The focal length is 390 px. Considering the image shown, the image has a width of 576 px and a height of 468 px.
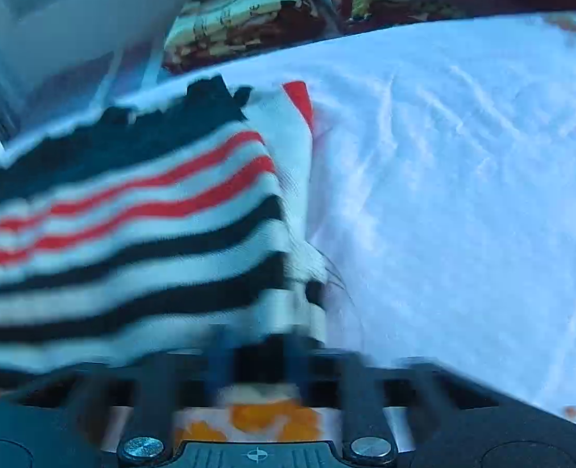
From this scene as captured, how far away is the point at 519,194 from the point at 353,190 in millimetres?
113

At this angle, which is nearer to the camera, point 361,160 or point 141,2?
point 361,160

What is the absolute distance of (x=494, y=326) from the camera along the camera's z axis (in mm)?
177

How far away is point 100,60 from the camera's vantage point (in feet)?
4.769

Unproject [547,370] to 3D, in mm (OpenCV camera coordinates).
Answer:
(134, 68, 154)

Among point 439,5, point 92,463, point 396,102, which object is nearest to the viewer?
point 92,463

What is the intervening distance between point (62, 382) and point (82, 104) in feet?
4.501

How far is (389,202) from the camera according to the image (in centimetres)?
23.4

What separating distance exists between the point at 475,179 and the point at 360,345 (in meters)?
0.137

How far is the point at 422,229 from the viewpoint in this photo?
21.8 cm

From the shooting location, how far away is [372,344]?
0.185 metres

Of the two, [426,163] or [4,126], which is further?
[4,126]

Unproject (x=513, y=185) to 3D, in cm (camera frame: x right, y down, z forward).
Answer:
(15.2, -3.3, 22.5)

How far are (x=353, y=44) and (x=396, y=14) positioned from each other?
2.648ft

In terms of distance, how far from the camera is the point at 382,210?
9.11 inches

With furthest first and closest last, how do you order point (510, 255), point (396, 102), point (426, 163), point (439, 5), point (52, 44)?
point (52, 44) → point (439, 5) → point (396, 102) → point (426, 163) → point (510, 255)

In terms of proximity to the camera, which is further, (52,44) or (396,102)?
(52,44)

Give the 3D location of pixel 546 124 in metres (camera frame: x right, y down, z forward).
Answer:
(0.218, -0.091, 0.260)

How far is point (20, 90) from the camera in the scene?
144.6 centimetres

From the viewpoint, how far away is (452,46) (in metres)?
0.369

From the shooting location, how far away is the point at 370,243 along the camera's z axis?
219 millimetres

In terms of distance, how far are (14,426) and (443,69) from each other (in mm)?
407

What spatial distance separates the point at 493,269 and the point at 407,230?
0.057 meters
